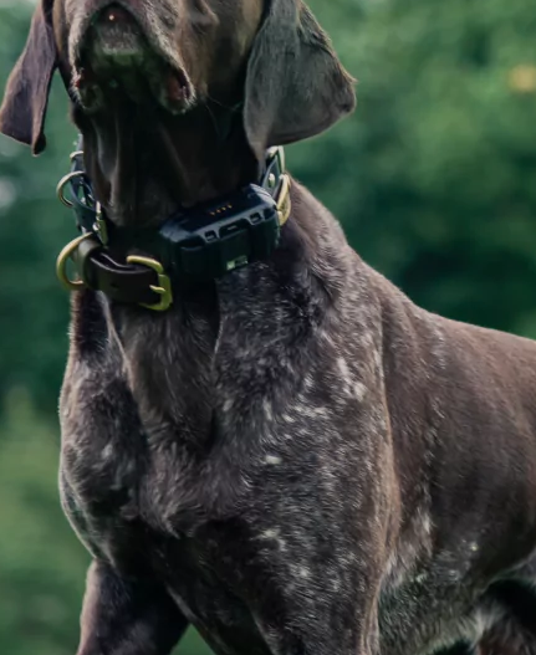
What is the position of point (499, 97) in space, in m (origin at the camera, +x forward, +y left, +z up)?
(20.52, -2.25, 2.24)

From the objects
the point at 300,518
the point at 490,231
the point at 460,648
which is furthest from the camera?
the point at 490,231

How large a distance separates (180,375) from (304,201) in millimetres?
669

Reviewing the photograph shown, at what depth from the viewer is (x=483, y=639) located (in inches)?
217

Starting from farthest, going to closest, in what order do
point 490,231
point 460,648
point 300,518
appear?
point 490,231 → point 460,648 → point 300,518

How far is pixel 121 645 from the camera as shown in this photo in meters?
4.94

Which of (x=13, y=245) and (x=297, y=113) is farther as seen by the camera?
(x=13, y=245)

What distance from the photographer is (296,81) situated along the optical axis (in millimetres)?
4995

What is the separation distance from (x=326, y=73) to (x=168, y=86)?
1.65 feet

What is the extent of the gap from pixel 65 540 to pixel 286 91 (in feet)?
43.5

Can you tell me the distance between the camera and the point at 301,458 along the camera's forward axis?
4.69 metres

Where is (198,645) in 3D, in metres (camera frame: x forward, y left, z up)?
(17.58, 0.58, -2.64)

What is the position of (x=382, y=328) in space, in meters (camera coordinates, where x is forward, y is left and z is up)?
(5.13, -0.28, 0.00)

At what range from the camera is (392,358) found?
202 inches

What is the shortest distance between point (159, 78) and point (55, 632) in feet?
42.4

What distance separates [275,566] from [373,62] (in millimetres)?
17820

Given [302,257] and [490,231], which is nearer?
[302,257]

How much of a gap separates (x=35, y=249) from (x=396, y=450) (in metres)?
16.4

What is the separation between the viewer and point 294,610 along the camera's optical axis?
4.60m

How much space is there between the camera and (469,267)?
21397mm

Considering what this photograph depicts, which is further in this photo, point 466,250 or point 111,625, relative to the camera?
point 466,250

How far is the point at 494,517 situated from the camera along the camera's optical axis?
17.4ft

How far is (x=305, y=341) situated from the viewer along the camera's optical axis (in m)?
4.84
